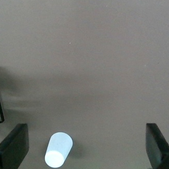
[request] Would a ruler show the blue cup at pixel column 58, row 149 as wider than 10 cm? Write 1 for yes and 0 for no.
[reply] 0
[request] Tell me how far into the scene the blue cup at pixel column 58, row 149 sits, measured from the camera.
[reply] 57.6 cm
